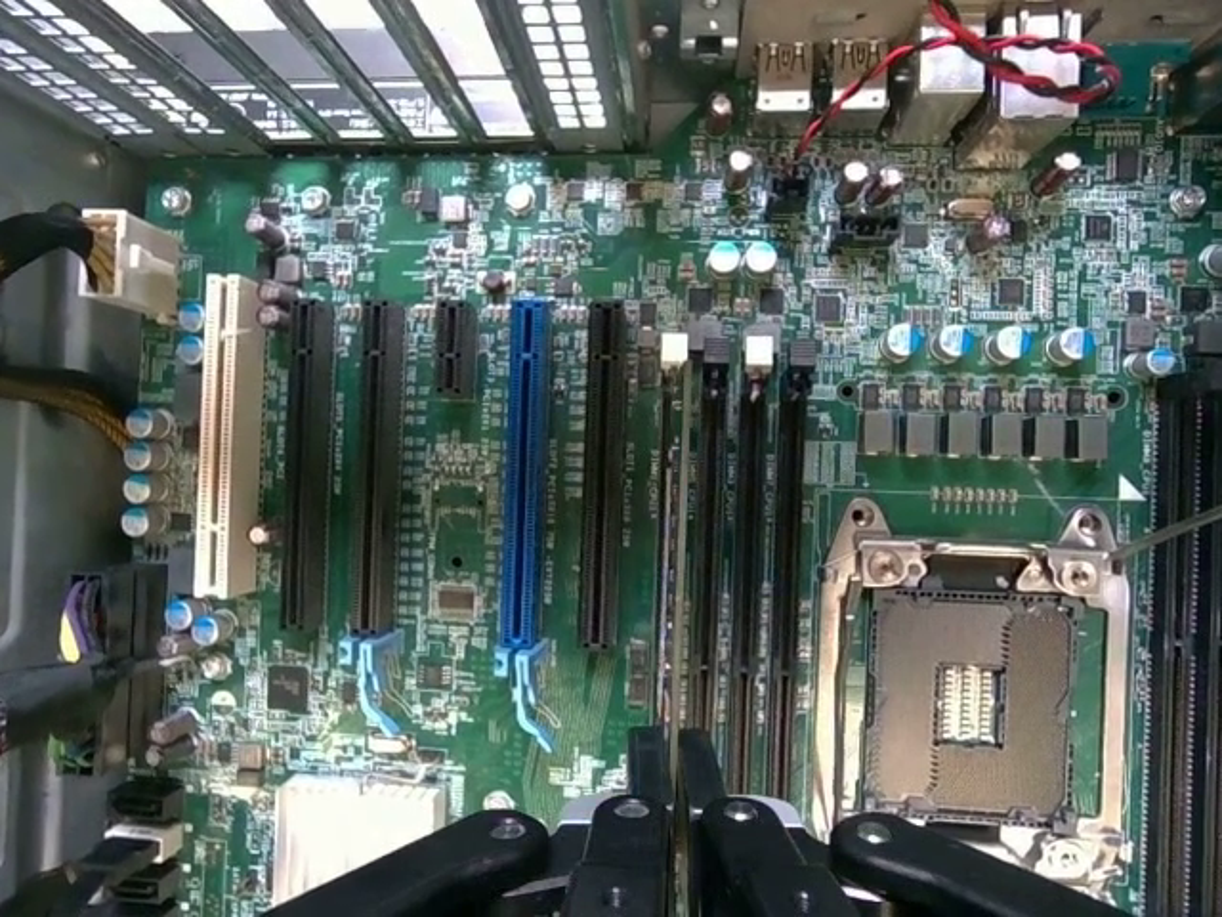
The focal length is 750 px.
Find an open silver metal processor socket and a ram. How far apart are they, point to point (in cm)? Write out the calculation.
Open silver metal processor socket: at (972, 667), depth ≈ 19.2 cm
Ram: at (674, 572), depth ≈ 19.8 cm
Gap across the image ≈ 8.0 cm
Depth gap = 19.8 − 19.2 = 0.6 cm
Distance = √(gap across the image² + depth gap²) = √(8.0² + 0.6²) = 8.0 cm
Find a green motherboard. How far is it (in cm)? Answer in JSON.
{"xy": [440, 230], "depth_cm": 20.8}
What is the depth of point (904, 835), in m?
0.093
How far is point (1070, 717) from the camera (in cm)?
18.9
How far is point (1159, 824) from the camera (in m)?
0.185
